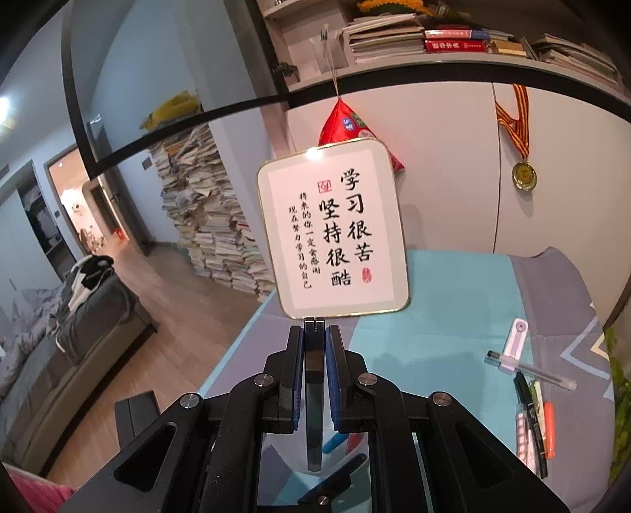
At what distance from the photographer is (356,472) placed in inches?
6.89

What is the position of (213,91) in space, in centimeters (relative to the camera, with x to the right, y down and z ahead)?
(-28.4, -50.7, 51.1)

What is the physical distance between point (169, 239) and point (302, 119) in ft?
8.055

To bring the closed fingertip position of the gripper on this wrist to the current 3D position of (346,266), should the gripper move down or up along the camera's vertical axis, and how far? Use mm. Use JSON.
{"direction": "up", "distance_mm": 41}

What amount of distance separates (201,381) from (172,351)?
339 mm

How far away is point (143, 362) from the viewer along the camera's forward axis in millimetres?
1096

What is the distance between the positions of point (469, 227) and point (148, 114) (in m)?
1.507

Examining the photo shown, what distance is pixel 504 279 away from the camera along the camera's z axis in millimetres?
303

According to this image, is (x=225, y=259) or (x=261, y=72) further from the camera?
(x=225, y=259)

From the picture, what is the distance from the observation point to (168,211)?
1330 millimetres

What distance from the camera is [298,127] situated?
559 mm

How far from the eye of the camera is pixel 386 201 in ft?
0.977

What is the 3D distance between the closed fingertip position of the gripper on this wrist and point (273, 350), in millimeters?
228

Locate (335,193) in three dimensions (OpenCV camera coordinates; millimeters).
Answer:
(29, -102, 314)

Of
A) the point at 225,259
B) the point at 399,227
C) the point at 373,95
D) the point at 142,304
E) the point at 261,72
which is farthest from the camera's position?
the point at 142,304

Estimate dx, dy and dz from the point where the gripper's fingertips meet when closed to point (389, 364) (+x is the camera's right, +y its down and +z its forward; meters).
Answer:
(0.091, 0.079, 0.140)

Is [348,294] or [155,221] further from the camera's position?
[155,221]

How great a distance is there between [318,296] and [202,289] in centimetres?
140.3

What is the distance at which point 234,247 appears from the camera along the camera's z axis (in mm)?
1155

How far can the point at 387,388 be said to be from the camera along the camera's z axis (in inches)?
2.87

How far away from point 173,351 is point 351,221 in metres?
1.251

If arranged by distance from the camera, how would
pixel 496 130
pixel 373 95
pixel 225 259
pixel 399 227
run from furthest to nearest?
pixel 225 259, pixel 373 95, pixel 496 130, pixel 399 227

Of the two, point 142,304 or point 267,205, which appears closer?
point 267,205

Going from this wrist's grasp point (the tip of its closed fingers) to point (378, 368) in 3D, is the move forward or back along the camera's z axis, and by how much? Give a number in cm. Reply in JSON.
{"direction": "forward", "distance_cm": 14.1}

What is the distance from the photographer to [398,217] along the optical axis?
299 millimetres

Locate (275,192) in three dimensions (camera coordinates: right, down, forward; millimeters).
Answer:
(-55, -111, 334)

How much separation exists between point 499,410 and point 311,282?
30.3 centimetres
